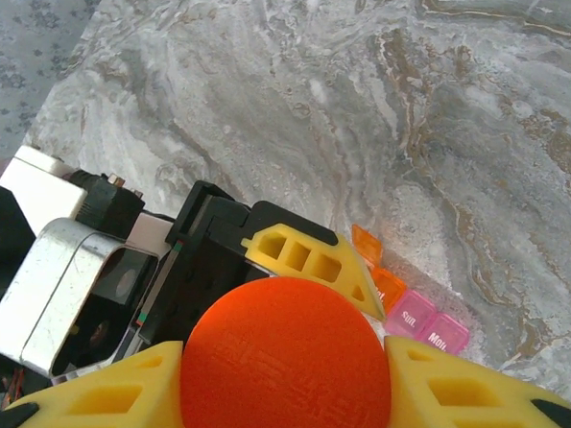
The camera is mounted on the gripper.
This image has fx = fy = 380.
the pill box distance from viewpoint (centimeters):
29.9
